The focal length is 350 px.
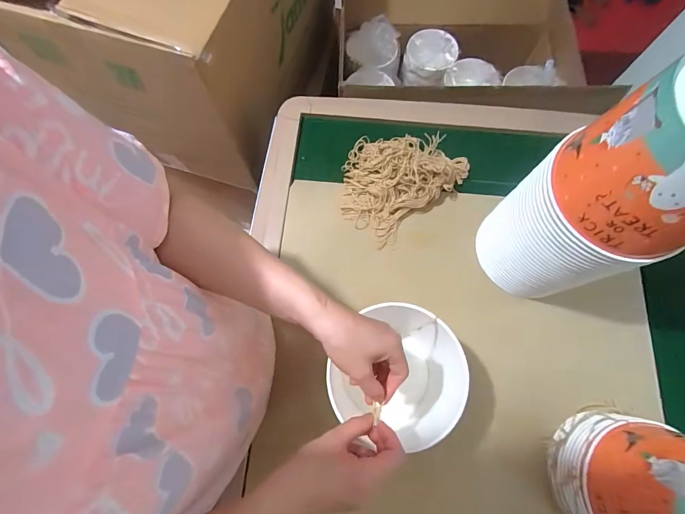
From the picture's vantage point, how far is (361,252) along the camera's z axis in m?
0.592

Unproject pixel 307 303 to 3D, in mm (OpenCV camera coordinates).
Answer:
(-33, 44, 327)

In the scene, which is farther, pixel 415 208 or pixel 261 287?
pixel 415 208

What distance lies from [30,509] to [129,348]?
3.63 inches

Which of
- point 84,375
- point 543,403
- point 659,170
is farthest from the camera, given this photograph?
point 543,403

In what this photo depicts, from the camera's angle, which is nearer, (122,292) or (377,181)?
(122,292)

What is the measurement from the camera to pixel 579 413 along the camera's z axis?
1.643 ft

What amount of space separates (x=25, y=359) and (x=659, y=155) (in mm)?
440

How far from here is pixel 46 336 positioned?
0.193 metres

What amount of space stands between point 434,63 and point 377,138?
2.081ft

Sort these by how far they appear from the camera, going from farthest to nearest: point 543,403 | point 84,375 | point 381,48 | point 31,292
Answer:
point 381,48 → point 543,403 → point 84,375 → point 31,292

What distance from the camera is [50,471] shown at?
7.52 inches

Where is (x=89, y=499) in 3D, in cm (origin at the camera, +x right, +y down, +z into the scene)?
(-15.1, 14.5, 20.7)

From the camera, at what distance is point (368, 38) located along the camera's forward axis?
1.071m

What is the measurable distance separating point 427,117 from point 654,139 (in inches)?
17.27

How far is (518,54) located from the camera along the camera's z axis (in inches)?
47.01

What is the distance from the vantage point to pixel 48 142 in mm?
210

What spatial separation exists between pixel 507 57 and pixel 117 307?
142.5 centimetres

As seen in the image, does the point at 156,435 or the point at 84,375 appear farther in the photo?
the point at 156,435

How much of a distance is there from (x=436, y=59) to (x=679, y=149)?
1009 mm

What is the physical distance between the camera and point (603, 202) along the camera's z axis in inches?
12.68

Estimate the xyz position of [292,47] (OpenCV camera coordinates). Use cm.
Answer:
(-12.0, -50.6, 83.9)

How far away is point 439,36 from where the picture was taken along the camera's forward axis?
1097mm
